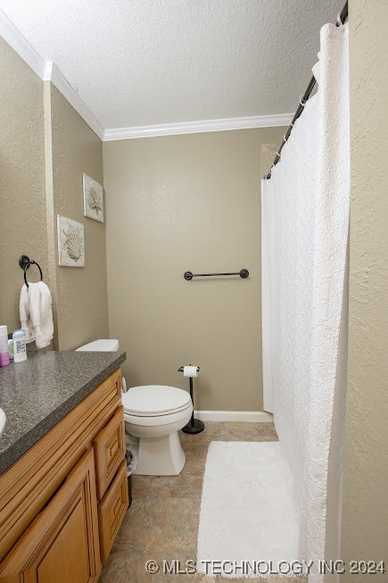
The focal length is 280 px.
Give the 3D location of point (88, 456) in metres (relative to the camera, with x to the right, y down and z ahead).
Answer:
(-0.36, 0.56, 0.94)

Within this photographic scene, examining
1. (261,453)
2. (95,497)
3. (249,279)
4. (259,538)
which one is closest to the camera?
(95,497)

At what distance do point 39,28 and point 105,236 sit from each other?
1.24 metres

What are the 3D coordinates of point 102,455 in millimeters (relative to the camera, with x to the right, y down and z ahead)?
(-342, 610, 1029)

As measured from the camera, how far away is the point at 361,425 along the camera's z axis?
2.27 feet

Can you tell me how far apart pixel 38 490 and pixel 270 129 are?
2442mm

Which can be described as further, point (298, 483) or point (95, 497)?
point (298, 483)

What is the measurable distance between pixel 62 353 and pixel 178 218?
4.46 ft

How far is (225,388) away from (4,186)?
6.45 ft

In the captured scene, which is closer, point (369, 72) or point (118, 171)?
point (369, 72)

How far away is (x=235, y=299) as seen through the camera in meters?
2.21

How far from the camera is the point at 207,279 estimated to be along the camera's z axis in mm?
2215

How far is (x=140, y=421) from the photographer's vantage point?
5.11ft

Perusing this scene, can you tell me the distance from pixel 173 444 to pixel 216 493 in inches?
13.7

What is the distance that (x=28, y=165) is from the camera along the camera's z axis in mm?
1419

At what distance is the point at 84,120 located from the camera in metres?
1.94

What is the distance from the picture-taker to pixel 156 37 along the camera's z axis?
138cm

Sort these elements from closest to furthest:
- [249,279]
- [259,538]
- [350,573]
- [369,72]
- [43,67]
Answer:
[369,72] < [350,573] < [259,538] < [43,67] < [249,279]

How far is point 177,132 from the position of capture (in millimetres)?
2174

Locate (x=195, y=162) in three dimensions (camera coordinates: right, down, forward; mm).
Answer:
(14, -1020, 2184)

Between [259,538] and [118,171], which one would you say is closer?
[259,538]

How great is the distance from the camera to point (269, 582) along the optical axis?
1094mm

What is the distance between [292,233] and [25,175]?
1395 mm
